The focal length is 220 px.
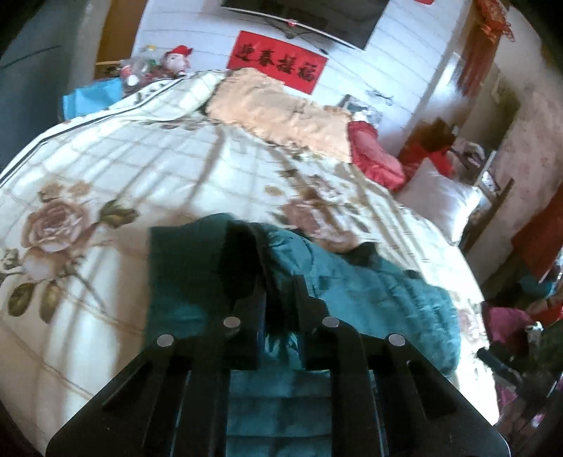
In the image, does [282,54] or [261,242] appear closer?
[261,242]

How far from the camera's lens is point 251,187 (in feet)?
1.409

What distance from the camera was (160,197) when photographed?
0.321 m

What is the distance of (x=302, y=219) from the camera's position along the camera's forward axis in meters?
0.411

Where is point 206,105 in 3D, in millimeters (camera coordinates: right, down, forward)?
(-298, -516, 755)

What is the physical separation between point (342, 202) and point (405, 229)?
0.221m

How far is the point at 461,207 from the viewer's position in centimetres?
70.1

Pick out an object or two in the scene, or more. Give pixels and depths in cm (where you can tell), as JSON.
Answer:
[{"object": "flowered bedspread", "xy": [141, 168], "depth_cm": 35.4}, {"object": "teal quilted jacket", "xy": [369, 281]}, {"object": "red banner", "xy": [276, 65], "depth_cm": 88.8}, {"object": "beige blanket", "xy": [282, 108], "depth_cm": 81.6}]

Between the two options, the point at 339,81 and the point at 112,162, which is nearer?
the point at 112,162

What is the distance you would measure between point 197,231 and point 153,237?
0.053 meters

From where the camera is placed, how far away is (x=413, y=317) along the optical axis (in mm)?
221

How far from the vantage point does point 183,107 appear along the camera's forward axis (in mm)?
673

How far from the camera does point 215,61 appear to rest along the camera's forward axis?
33.54 inches

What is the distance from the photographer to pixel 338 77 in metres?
0.907

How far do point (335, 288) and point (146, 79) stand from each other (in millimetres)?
1043

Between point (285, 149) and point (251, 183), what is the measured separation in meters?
0.416

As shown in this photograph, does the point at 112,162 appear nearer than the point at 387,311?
No

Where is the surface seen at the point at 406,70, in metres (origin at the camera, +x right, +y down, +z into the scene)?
(0.716, -0.895, 0.802)
